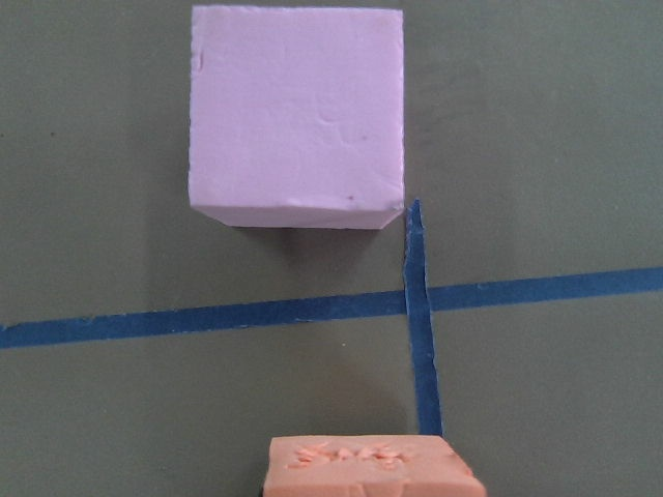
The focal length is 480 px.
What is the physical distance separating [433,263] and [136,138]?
0.443 ft

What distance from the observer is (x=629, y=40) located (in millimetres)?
205

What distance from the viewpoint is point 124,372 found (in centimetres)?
19.6

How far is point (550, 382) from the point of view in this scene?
0.643 feet

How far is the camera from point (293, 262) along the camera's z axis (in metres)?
0.199

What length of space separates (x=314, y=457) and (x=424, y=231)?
3.84 inches

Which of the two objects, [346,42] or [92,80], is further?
[92,80]

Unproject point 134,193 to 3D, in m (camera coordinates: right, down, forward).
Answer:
(-0.083, -0.024, 0.201)

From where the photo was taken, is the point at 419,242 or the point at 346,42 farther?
the point at 419,242

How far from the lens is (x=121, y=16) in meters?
0.205

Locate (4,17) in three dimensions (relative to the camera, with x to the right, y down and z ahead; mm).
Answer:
(-141, -101, 205)

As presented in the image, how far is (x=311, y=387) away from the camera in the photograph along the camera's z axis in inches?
7.71

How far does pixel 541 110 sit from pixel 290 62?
0.123 meters

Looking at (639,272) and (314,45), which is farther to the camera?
(639,272)

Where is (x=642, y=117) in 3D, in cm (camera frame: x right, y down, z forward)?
(13.2, -5.7, 20.3)

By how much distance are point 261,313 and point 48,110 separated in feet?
0.411

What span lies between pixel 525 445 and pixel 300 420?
0.300 feet

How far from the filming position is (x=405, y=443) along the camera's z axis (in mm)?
165

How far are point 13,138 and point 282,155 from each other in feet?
0.468

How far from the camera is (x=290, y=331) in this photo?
0.197 m

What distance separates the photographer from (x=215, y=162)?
0.130 m
